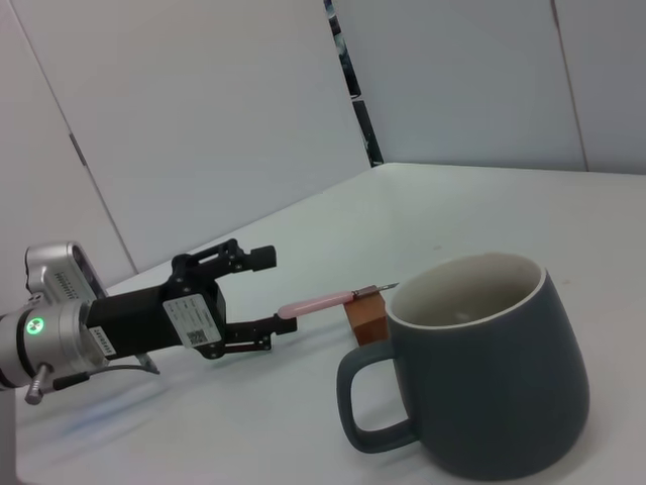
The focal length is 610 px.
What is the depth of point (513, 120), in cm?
73.6
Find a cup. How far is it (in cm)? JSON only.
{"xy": [482, 351], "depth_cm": 28.5}
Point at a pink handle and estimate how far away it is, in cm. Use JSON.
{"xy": [306, 307], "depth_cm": 48.7}
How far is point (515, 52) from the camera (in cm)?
68.9
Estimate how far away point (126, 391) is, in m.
0.530
